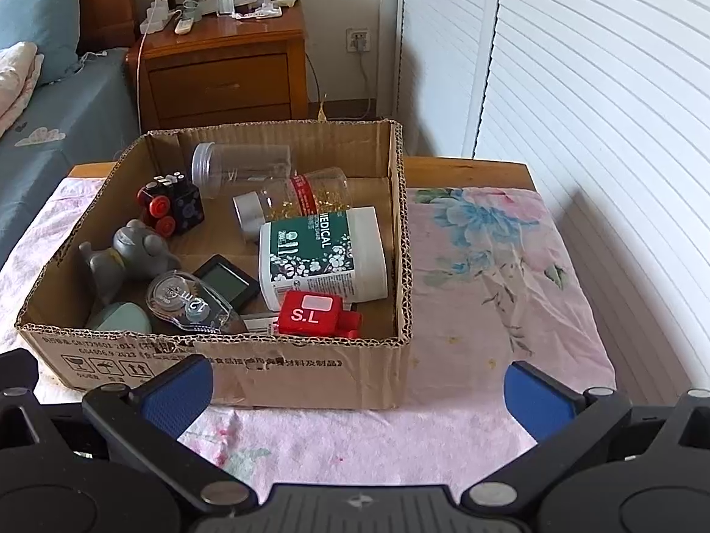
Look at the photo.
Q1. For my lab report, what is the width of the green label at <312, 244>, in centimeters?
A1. About 5.4 centimeters

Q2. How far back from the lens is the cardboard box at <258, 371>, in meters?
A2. About 0.242 meters

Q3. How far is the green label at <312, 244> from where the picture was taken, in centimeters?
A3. About 30.0 centimeters

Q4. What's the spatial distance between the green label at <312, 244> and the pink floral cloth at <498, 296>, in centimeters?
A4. About 15.3 centimeters

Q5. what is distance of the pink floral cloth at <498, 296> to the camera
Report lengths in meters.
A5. About 0.346 meters

